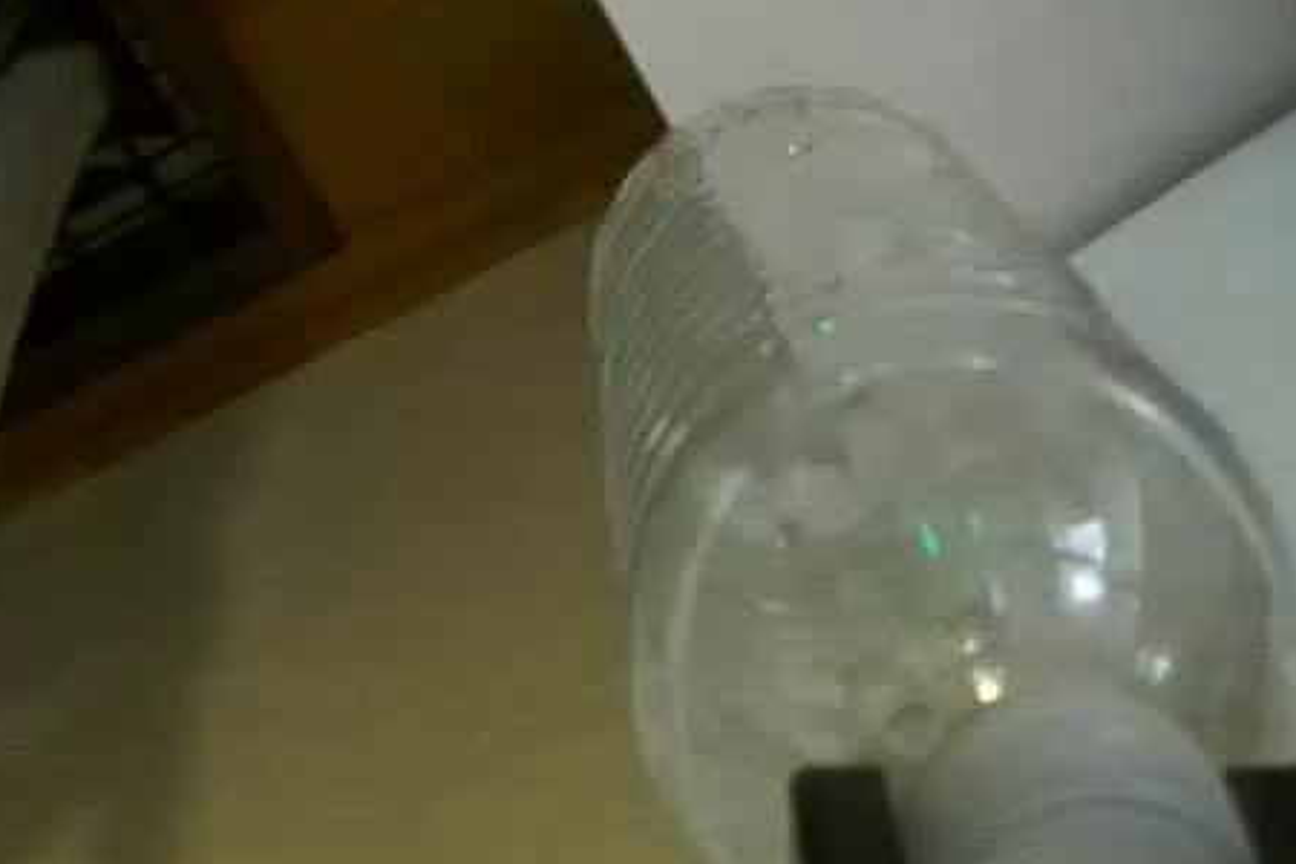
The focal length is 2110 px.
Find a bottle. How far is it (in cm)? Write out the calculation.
Position in the image: (937, 514)
Endpoints: (632, 622), (1275, 542)
Apparent size = √((1275 - 632)² + (622 - 542)²) = 648 px
Physical size ≈ 6.0 cm
Distance = focal length × physical size / apparent size = 2110 × 6.0 / 648 = 19.5 cm
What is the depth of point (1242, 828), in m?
0.160
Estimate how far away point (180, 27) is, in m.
0.976
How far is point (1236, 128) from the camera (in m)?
0.399
